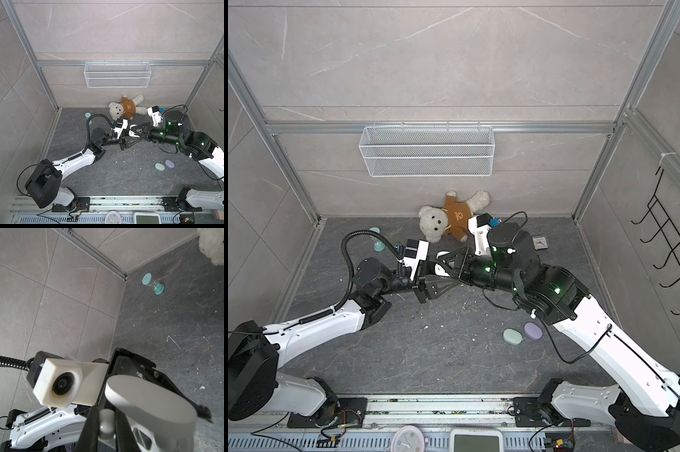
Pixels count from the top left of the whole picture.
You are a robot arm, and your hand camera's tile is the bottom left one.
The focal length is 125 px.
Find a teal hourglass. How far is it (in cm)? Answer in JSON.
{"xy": [153, 284], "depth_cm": 53.3}
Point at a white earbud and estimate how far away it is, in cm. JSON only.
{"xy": [106, 422], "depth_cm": 7.9}
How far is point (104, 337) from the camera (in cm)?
83.5
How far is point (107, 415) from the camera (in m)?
0.08
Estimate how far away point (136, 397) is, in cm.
7.3
